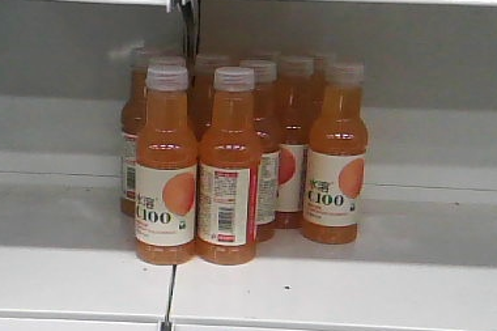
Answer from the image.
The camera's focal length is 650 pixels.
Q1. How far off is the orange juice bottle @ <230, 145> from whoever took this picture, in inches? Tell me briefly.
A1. From the viewpoint of this photo, the orange juice bottle @ <230, 145> is 24.7 inches away.

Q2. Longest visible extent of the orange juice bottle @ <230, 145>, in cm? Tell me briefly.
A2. Tip to tip, the orange juice bottle @ <230, 145> measures about 19.7 centimeters.

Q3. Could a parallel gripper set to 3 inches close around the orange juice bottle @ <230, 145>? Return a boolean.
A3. True

